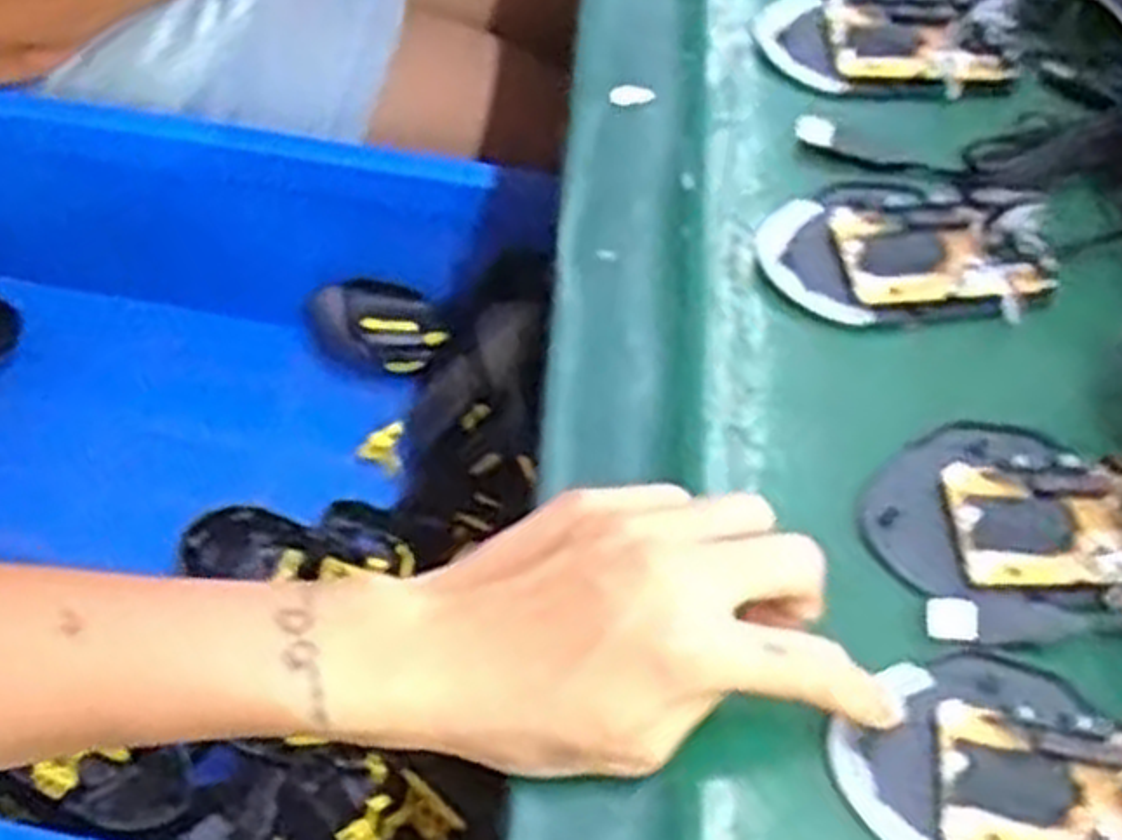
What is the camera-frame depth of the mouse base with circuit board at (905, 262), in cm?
50.6
